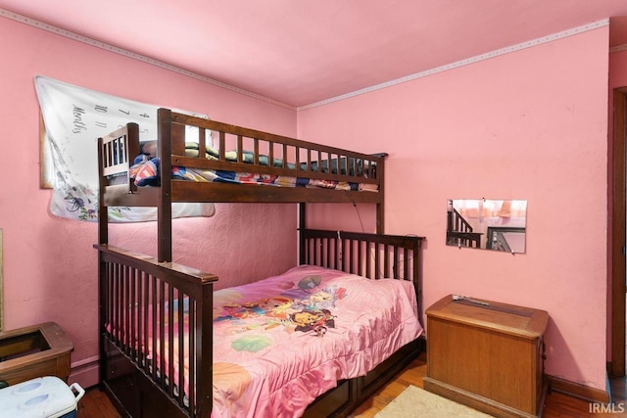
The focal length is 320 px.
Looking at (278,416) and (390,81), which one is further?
(390,81)

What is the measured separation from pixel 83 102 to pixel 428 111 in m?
2.68

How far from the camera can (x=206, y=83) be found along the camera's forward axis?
9.69ft

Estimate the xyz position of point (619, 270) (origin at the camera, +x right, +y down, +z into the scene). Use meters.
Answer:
(2.26, 0.46, 2.38)

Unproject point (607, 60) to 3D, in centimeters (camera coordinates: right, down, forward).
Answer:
(188, -95, 205)

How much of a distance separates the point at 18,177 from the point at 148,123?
905 millimetres

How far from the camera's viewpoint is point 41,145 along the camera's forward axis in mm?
2090

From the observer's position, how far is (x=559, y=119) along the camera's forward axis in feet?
7.29

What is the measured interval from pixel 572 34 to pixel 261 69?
228 cm

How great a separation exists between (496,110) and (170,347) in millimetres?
2676

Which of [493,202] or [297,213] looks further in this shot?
[297,213]

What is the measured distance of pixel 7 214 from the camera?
1.99 m

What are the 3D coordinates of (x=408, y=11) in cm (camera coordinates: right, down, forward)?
(57, -119, 194)

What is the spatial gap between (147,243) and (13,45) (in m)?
1.51

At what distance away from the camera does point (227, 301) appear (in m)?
2.57

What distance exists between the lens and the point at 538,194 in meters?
2.30

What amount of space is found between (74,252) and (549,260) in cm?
333

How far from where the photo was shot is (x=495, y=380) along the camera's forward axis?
200cm

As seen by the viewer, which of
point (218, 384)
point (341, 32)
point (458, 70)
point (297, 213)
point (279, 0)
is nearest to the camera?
point (218, 384)

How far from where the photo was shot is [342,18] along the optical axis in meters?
2.01

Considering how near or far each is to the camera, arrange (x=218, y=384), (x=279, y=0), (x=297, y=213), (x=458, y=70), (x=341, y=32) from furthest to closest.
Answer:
(x=297, y=213) → (x=458, y=70) → (x=341, y=32) → (x=279, y=0) → (x=218, y=384)

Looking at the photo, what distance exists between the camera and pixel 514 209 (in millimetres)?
2389

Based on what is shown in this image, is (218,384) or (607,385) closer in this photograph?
(218,384)
